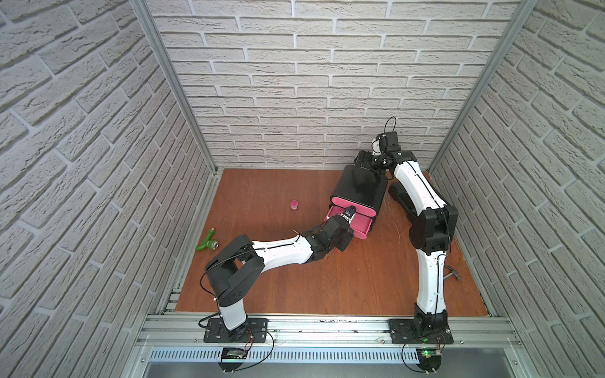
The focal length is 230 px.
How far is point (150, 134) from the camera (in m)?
0.777
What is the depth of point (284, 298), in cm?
82.5
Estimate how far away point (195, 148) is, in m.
1.094
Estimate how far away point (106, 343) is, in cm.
62.4
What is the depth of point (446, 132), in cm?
108.8
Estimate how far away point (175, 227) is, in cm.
92.8
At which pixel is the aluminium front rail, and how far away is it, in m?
(287, 332), 0.767 m
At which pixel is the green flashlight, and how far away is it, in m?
(207, 241), 0.930 m
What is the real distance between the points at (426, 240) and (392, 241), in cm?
38.8
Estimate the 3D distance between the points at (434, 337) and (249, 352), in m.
0.571
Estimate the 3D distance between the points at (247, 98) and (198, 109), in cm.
22.9
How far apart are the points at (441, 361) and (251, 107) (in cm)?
115.5
